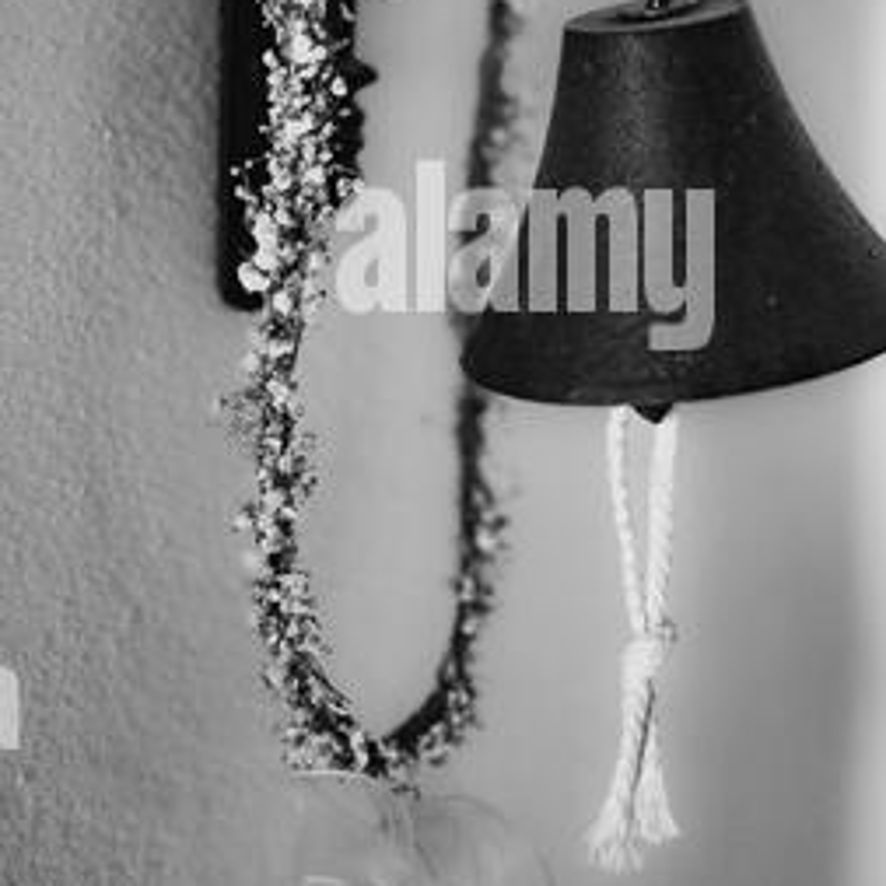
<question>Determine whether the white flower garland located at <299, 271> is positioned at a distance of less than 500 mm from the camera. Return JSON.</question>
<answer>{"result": false}</answer>
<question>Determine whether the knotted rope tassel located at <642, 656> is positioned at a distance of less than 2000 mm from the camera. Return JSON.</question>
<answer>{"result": true}</answer>
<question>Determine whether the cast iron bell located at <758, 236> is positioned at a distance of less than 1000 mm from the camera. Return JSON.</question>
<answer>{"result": true}</answer>
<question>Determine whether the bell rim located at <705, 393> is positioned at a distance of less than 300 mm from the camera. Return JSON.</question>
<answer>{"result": false}</answer>
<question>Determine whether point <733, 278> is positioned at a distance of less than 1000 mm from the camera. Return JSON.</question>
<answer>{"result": true}</answer>
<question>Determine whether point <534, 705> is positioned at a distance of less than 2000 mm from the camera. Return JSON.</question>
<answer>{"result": true}</answer>
